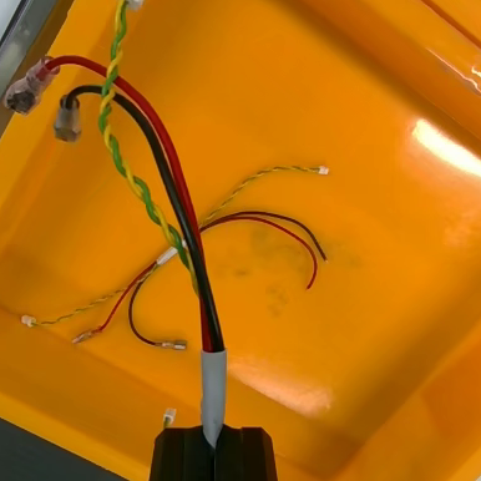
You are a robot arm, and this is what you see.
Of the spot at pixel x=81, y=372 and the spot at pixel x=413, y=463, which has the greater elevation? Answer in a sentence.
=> The one that's higher is the spot at pixel x=413, y=463.
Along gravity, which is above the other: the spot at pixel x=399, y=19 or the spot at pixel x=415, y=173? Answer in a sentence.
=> Of the spot at pixel x=399, y=19 and the spot at pixel x=415, y=173, the spot at pixel x=399, y=19 is higher.
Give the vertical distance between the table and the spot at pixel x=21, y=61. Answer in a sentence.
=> Relative to the table, the height of the spot at pixel x=21, y=61 is 0.7 inches.
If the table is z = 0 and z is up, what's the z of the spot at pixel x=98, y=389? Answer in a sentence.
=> Measured up from the table, the spot at pixel x=98, y=389 is at 1.0 inches.
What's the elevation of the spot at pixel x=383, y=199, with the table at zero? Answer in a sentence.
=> Relative to the table, the height of the spot at pixel x=383, y=199 is 0.0 inches.
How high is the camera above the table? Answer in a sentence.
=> The lens's height over the table is 11.6 inches.
